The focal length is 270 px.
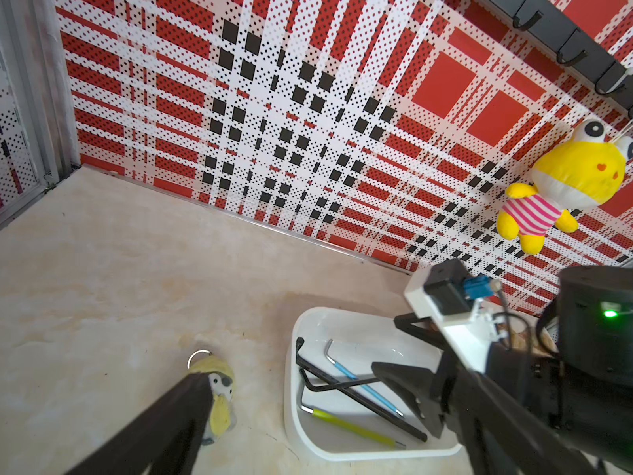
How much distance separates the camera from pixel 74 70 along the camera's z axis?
1.317 feet

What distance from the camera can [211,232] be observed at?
48.3 centimetres

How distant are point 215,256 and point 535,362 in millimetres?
429

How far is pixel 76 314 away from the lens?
0.327 m

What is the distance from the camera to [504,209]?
47.2 centimetres

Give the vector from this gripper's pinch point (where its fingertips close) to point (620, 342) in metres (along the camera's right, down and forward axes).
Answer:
(0.178, 0.010, 0.055)

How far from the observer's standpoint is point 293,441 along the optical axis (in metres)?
0.301

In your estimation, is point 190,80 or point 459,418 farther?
point 190,80

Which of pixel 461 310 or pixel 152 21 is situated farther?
pixel 152 21

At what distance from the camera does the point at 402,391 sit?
0.270m

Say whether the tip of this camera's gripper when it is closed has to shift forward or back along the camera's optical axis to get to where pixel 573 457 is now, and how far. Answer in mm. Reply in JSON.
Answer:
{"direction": "back", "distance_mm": 39}

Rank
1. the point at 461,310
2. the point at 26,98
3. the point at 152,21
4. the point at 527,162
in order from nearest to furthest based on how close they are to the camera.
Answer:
the point at 461,310 → the point at 152,21 → the point at 26,98 → the point at 527,162

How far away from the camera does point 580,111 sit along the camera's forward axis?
0.412m

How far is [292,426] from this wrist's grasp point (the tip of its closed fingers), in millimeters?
240

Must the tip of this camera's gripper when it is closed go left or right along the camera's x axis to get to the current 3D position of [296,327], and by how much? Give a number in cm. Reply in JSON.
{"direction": "left", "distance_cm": 3.1}

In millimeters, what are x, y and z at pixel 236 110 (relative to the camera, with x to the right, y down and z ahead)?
(-128, -192, 437)

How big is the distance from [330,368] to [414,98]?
414mm

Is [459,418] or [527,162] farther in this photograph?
[527,162]

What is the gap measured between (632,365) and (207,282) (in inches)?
17.49

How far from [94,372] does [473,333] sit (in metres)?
0.379

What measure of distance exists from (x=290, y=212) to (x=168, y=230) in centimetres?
22.9

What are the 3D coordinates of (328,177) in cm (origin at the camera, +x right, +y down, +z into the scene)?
(2.6, -11.0, 51.8)

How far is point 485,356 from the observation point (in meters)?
0.218

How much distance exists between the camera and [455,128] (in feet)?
1.453

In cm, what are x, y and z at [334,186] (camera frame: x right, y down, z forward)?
(3.8, -9.7, 53.3)

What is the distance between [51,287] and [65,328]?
5.6 cm

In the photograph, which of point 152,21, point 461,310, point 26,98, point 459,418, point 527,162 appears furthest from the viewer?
point 527,162
